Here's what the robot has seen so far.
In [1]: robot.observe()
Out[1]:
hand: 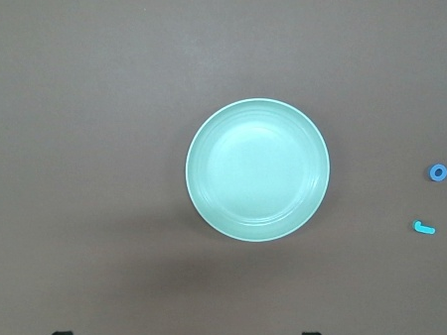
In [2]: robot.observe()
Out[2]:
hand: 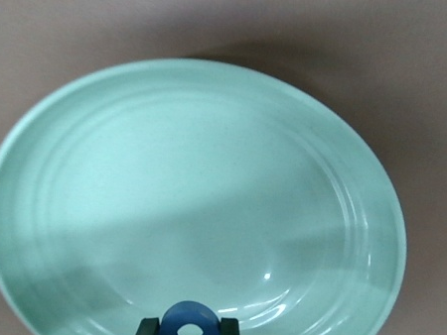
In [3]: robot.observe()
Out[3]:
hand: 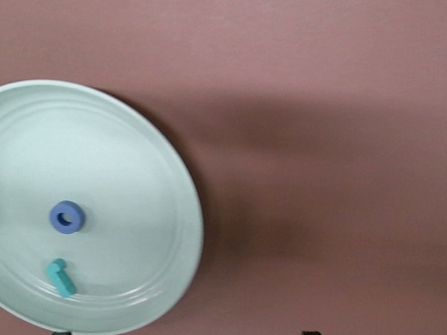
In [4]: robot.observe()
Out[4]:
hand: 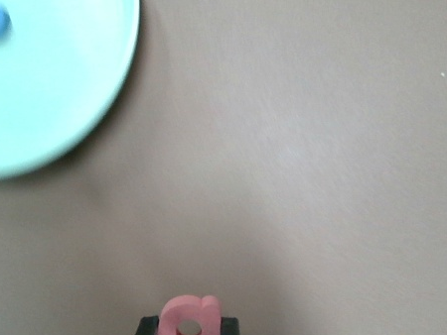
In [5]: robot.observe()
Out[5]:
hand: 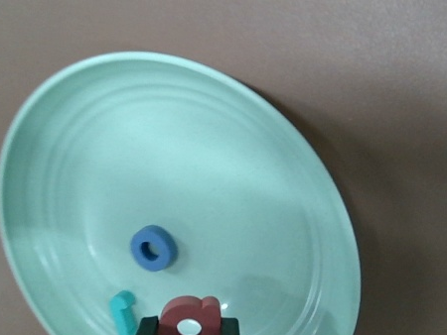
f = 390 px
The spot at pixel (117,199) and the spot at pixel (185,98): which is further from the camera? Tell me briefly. Probably the spot at pixel (117,199).
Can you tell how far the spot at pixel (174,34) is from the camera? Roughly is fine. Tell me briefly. 7 inches.
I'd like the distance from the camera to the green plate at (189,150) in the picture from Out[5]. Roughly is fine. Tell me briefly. Roughly 7 inches from the viewpoint.
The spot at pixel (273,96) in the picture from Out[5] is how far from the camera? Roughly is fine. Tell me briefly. 7 inches, roughly.
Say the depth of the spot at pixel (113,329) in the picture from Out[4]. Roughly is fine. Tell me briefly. About 9 inches.
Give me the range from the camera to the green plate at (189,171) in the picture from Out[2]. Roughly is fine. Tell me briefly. 7 inches from the camera.
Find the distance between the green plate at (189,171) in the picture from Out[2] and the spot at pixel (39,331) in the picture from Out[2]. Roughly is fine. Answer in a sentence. I get 5 inches.
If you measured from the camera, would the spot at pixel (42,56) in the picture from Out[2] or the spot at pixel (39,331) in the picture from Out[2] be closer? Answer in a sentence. It looks like the spot at pixel (42,56) in the picture from Out[2] is nearer.
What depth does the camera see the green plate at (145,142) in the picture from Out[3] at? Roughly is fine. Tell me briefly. 10 inches from the camera.
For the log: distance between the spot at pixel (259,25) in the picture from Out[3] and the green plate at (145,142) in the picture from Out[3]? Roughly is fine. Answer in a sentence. It comes to 4 inches.
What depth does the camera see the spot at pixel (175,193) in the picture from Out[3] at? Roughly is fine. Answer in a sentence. The depth is 11 inches.
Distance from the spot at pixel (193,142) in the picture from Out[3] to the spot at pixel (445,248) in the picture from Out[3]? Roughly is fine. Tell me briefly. Just about 8 inches.
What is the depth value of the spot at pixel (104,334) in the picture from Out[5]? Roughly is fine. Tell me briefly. Approximately 9 inches.
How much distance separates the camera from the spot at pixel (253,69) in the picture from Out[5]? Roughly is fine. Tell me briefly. Roughly 7 inches from the viewpoint.
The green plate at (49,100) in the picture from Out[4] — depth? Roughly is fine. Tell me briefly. 10 inches, roughly.
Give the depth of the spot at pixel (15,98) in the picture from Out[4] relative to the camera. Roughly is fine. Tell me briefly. Looks like 10 inches.
